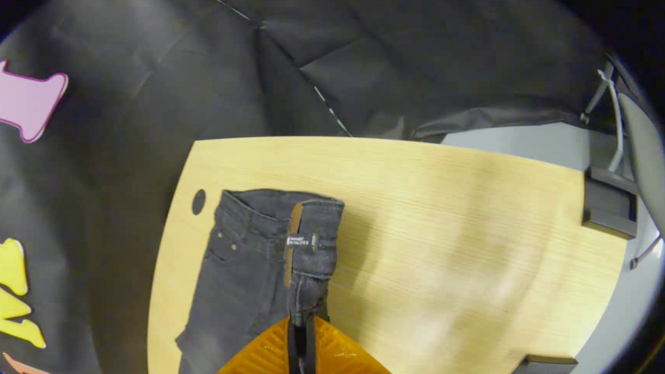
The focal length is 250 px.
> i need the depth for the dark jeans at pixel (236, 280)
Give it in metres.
0.311 m
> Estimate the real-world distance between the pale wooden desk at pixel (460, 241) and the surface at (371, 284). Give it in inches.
3.8 in
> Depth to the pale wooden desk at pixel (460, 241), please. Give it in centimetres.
19.3 cm
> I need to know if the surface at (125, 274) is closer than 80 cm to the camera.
yes
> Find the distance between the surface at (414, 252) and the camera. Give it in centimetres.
21.2 cm
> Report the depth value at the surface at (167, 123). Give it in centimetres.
48.0 cm
